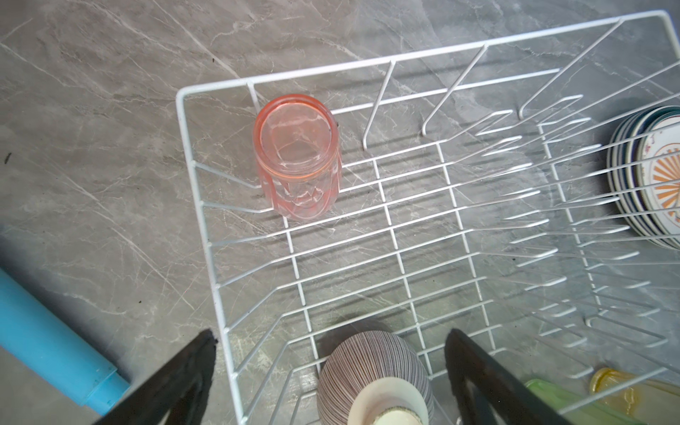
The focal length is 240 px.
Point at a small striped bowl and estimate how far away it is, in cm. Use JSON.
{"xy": [374, 356], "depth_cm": 21.7}
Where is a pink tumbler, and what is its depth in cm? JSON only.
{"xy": [296, 143], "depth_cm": 17.1}
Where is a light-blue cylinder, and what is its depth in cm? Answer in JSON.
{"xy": [90, 383], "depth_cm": 21.1}
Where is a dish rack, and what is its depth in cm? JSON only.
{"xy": [473, 232], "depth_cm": 30.0}
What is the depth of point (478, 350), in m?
0.08
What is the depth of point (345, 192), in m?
0.29
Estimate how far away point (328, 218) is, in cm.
27.8
